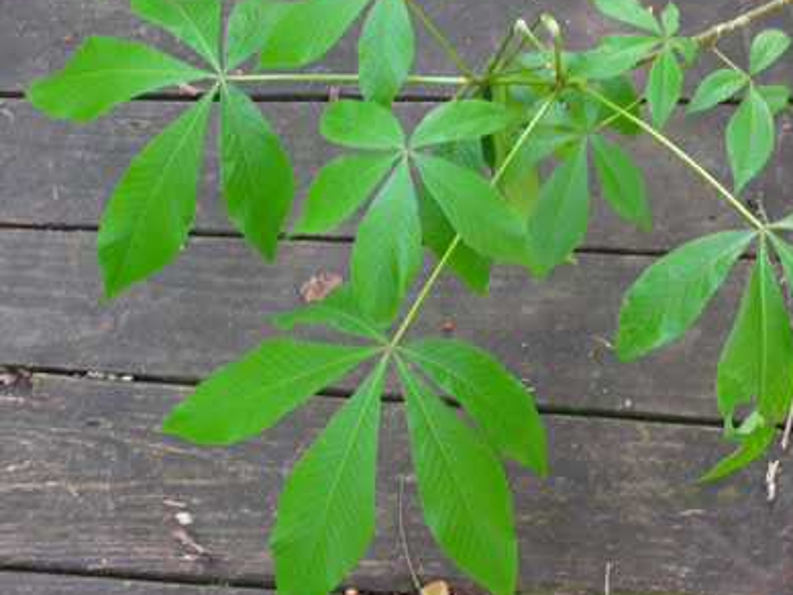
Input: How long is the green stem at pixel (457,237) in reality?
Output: The length of the green stem at pixel (457,237) is about 19.1 cm.
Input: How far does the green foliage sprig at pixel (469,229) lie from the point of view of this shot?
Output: The green foliage sprig at pixel (469,229) sits 68.5 cm from the camera.
